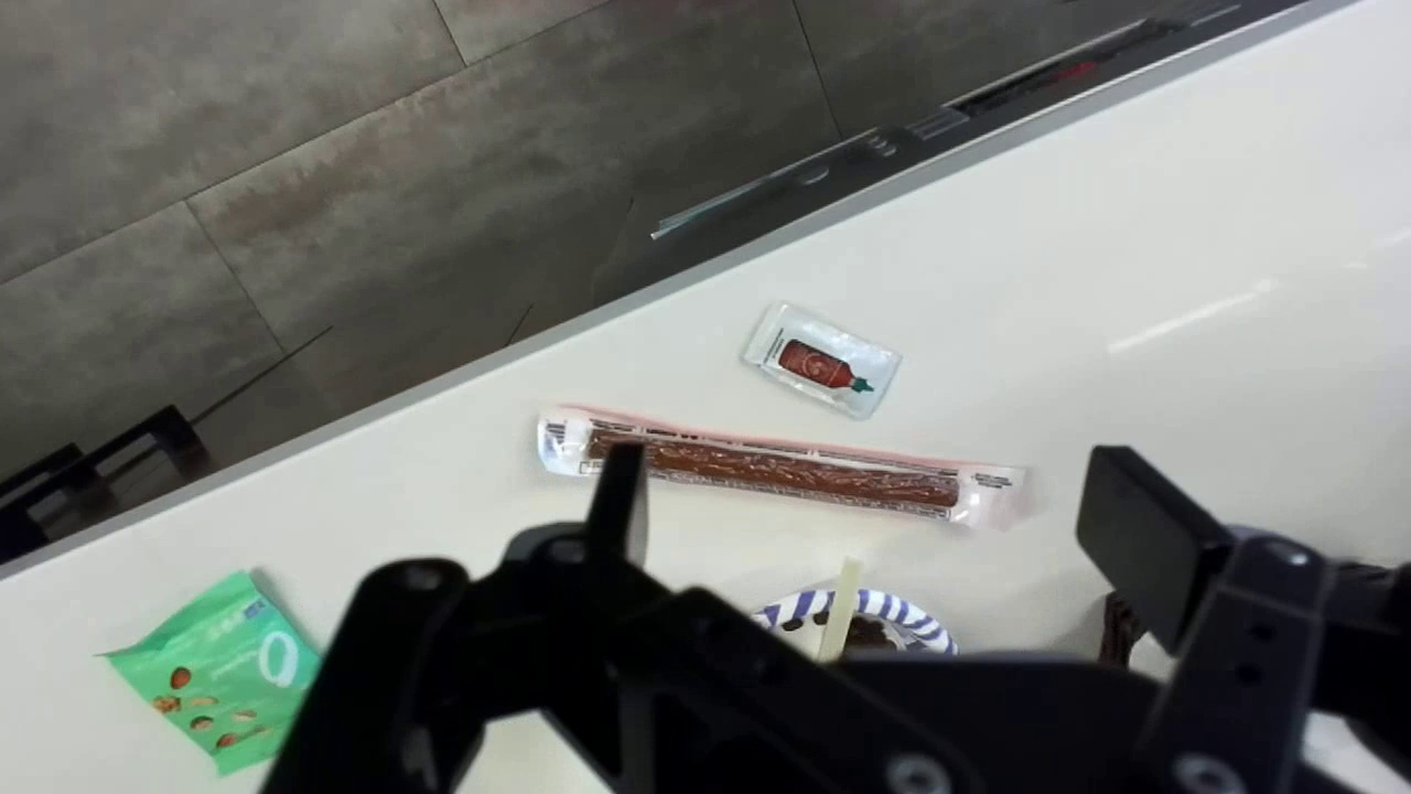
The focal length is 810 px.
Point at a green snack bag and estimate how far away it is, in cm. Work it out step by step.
Pixel: (225, 674)
Edge pixels: (169, 722), (286, 614)
Size in the image = sqrt((286 - 169)^2 + (722 - 614)^2) = 159 px
True size: about 8.6 cm
Depth = focal length * true size / size in the image = 810 * 8.6 / 159 = 43.8 cm
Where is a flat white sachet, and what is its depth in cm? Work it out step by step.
Pixel: (825, 358)
Edge pixels: (755, 328), (885, 390)
Size in the image = sqrt((885 - 755)^2 + (390 - 328)^2) = 144 px
True size: about 7.5 cm
Depth = focal length * true size / size in the image = 810 * 7.5 / 144 = 42.2 cm
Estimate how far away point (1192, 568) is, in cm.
12.6
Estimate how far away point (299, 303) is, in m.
1.310
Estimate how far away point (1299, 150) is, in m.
0.387
